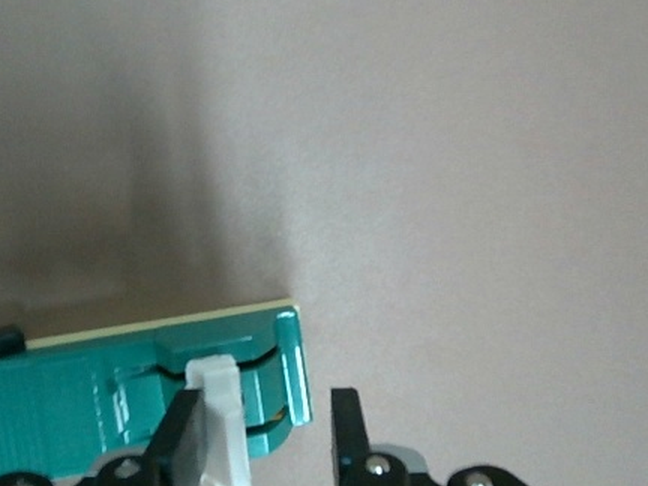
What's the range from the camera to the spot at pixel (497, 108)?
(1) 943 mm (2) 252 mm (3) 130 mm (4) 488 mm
2
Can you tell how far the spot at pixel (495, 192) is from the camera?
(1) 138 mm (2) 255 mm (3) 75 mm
2
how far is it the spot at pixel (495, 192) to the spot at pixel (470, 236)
22 mm
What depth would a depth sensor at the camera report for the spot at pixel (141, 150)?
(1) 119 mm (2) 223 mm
2
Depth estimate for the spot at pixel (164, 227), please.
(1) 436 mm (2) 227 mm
2
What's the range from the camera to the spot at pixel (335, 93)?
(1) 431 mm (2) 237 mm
2
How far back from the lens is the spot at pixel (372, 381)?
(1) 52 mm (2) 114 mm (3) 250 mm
3
